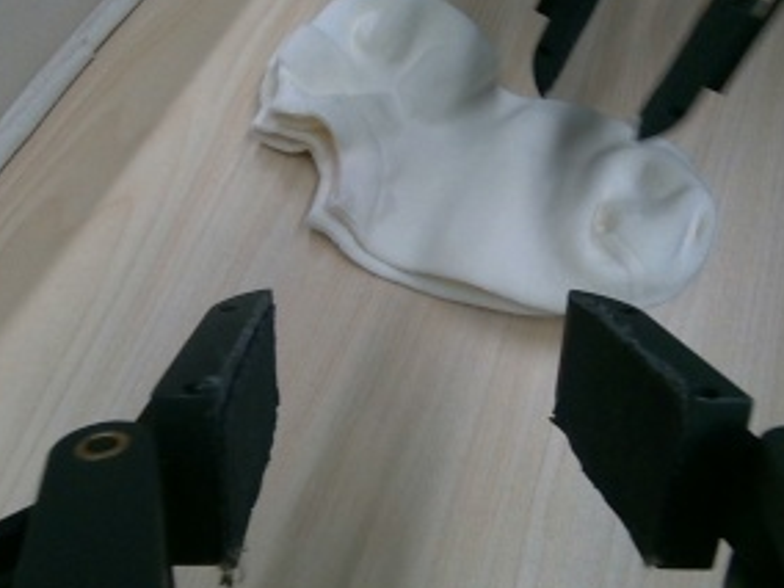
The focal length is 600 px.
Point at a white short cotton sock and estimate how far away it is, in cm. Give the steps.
Pixel: (498, 200)
Opposite edges: (277, 52), (663, 299)
Span in pixels = sqrt((663 - 277)^2 + (299 - 52)^2) = 458 px
Actual span: about 15.4 cm
Distance = focal length * actual span / span in pixels = 600 * 15.4 / 458 = 20.2 cm
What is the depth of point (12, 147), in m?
0.20
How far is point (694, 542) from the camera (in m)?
0.07
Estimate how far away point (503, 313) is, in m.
0.19
